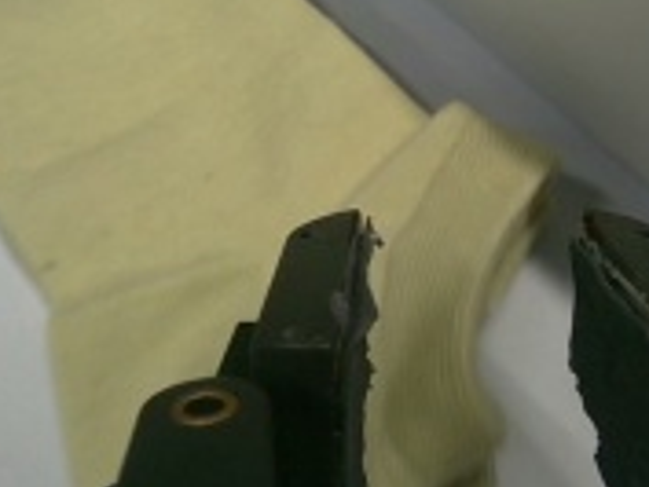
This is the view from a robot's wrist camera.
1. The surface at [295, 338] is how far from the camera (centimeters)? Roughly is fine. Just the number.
7
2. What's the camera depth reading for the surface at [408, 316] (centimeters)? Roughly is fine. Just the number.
12
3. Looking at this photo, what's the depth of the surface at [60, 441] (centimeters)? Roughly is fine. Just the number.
13
